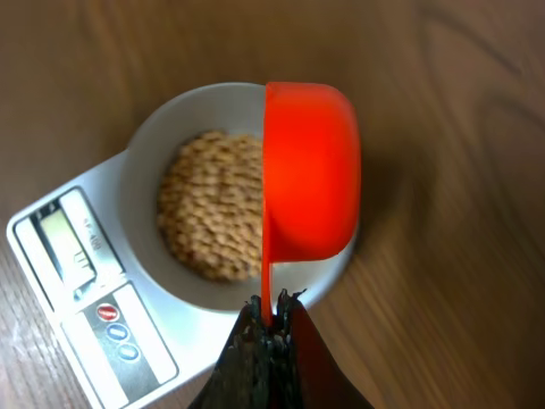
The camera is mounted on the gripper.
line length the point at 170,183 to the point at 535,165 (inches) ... 10.9
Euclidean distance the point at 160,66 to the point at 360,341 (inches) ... 9.9
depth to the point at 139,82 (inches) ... 10.9
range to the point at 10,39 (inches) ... 10.8
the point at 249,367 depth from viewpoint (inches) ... 2.7
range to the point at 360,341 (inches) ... 10.3
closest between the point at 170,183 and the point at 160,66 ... point at 170,183
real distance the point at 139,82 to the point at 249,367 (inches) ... 10.3
